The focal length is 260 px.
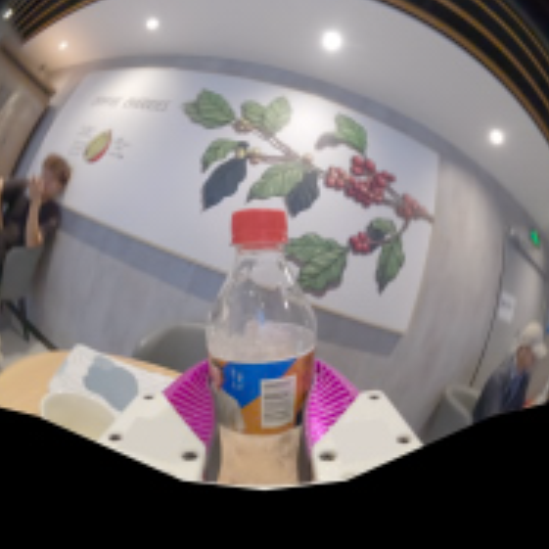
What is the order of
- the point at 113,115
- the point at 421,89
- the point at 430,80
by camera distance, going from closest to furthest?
the point at 430,80
the point at 421,89
the point at 113,115

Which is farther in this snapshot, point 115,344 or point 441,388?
point 441,388

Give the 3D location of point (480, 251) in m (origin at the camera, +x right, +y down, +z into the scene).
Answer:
(1.522, -0.139, 1.423)

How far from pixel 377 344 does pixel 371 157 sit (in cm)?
109.5

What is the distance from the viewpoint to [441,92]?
1.007 m

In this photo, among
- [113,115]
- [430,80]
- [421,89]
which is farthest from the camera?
[113,115]

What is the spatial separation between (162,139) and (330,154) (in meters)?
1.001

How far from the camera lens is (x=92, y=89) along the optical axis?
128.0cm

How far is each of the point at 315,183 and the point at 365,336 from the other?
2.899 feet

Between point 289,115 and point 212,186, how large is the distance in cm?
63.2

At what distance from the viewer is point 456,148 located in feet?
4.673

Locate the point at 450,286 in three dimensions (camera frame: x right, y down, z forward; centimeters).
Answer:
(116.2, 9.8, 139.8)

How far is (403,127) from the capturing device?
1.390 meters

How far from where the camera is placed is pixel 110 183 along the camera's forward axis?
1273 millimetres

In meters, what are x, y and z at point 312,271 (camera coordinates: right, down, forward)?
(0.194, -0.014, 1.300)

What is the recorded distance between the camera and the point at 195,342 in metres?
1.136

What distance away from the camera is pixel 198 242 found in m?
1.283

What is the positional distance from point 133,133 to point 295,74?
115.4cm

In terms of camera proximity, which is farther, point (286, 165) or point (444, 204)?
point (444, 204)

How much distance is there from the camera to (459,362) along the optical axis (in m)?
1.405

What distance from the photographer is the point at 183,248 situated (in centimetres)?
128.0

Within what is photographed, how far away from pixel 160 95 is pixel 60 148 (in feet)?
3.080
